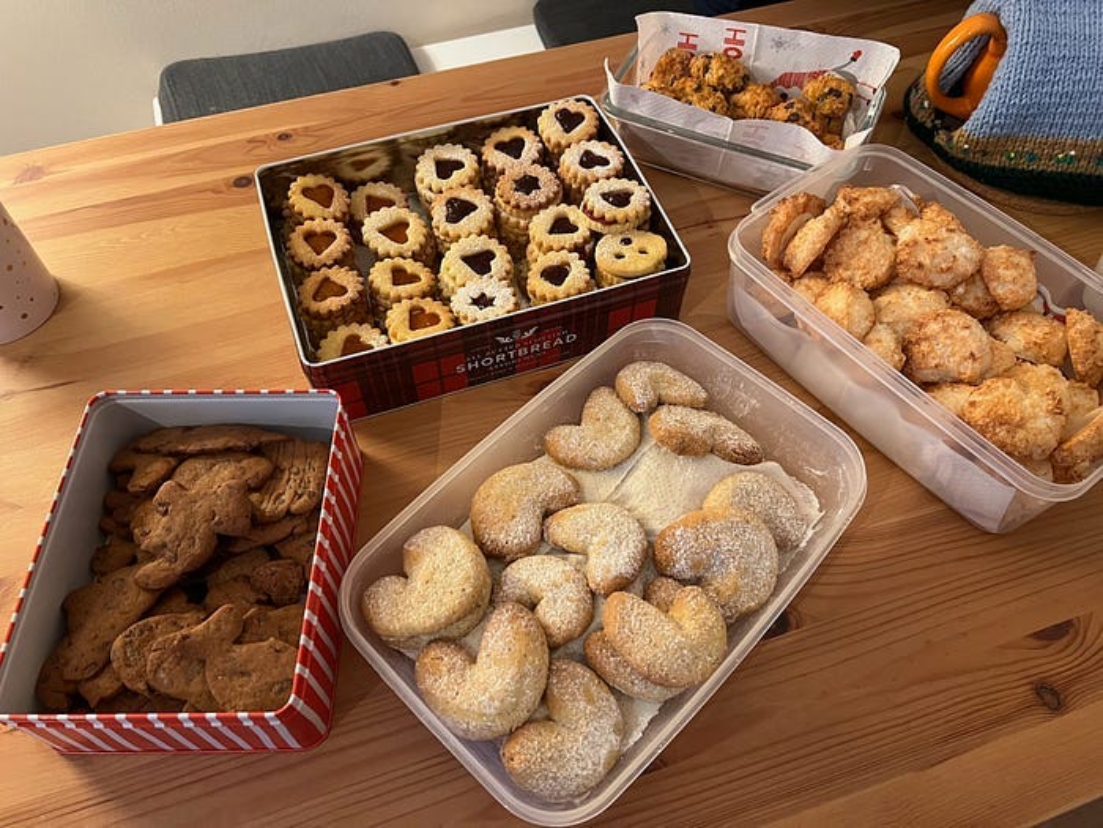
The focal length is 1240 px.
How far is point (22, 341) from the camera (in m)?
0.806
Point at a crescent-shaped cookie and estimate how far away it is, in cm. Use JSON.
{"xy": [487, 675], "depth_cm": 61.9}
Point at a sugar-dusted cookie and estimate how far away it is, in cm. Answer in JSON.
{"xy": [596, 434], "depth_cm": 71.3}
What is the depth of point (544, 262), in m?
0.777
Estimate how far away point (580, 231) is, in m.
0.786
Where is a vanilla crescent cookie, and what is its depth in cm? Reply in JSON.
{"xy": [568, 737], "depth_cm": 61.3}
